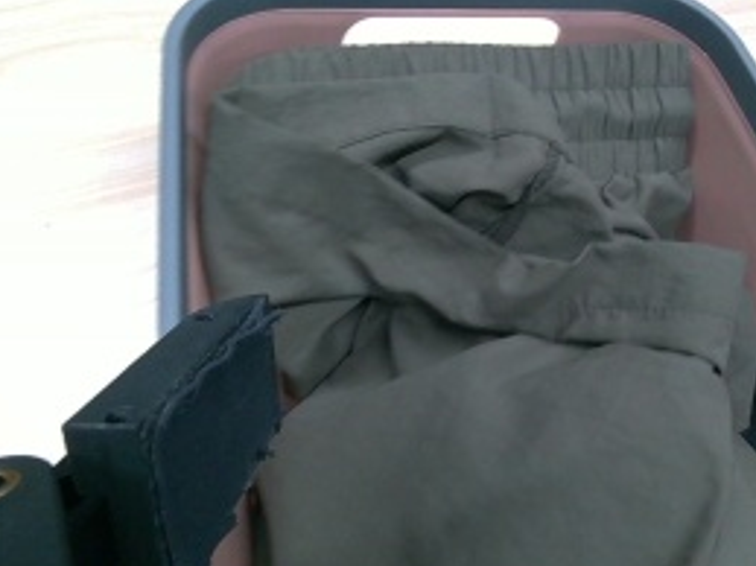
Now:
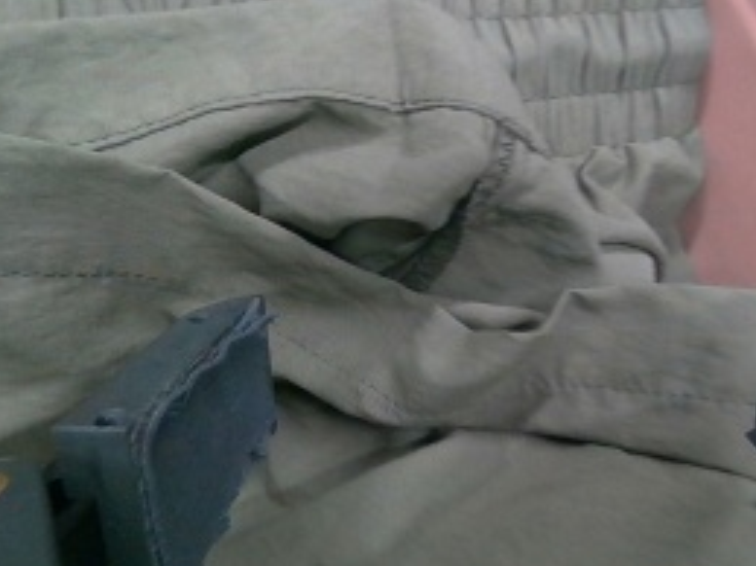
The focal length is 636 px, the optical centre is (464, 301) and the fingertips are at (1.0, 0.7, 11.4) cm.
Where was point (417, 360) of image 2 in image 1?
[496, 286]
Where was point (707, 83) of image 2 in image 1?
[693, 138]
